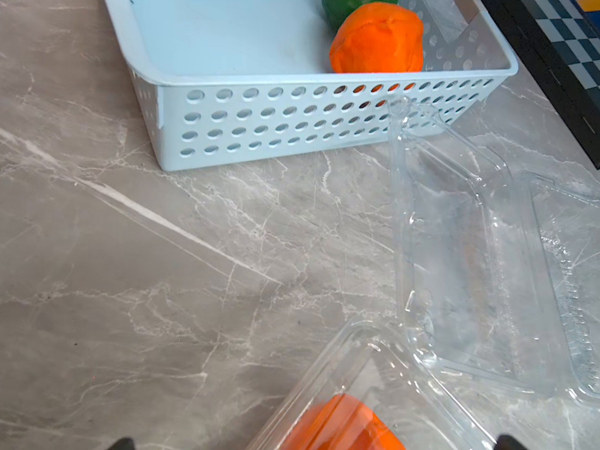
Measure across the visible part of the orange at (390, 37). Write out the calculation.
Real span ≈ 6.9 cm
Edge pixels: (335, 37), (421, 37)
Span in pixels = 421 - 335 = 86 px
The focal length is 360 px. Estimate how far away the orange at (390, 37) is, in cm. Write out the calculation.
Distance from the camera = focal length × real span / span in pixels = 360 × 6.9 / 86 = 28.9 cm
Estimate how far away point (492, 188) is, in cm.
35.8
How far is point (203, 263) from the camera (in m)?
0.221
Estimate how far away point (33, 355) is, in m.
0.173
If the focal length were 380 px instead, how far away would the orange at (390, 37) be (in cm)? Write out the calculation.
Distance from the camera = focal length × real span / span in pixels = 380 × 6.9 / 86 = 30.5 cm
